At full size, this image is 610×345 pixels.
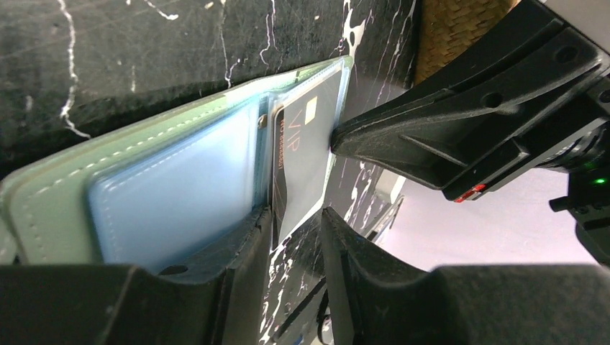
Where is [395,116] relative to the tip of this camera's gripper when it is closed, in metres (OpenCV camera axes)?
(0.053, -0.049, 0.014)

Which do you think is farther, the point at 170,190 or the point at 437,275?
the point at 170,190

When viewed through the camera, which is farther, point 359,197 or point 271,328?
point 359,197

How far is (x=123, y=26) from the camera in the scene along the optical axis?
0.066 m

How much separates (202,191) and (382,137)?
0.351 feet

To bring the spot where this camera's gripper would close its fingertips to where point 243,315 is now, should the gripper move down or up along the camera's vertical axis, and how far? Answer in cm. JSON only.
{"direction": "down", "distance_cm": 1.8}

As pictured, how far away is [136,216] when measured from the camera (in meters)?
0.077

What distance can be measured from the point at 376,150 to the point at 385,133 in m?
0.014

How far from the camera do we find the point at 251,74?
0.108 meters

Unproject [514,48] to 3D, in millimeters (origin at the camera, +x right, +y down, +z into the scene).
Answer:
(107, -63, 152)

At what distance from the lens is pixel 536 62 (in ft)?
0.473

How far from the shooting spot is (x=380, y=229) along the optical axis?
0.633 meters

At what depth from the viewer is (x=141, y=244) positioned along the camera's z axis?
82 mm

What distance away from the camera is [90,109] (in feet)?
0.221

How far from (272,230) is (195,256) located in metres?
0.072

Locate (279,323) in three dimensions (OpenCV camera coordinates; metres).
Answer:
(-0.017, 0.129, 0.272)

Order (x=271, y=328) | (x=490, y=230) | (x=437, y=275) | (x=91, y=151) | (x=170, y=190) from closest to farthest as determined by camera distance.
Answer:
(x=437, y=275) → (x=91, y=151) → (x=170, y=190) → (x=271, y=328) → (x=490, y=230)

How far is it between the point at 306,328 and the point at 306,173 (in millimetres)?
287

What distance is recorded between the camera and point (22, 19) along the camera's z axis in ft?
0.172

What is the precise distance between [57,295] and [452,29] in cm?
27.9

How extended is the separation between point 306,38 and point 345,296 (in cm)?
10.3

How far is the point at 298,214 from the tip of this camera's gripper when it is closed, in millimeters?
28

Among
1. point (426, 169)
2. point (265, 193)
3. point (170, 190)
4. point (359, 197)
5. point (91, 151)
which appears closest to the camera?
point (91, 151)

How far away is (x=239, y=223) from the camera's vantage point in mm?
117

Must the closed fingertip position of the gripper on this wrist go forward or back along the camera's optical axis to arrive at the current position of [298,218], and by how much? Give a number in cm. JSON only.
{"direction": "forward", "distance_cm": 3.0}

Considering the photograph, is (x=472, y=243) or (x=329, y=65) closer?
(x=329, y=65)

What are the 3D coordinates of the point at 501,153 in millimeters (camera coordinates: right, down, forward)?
(112, -12, 171)
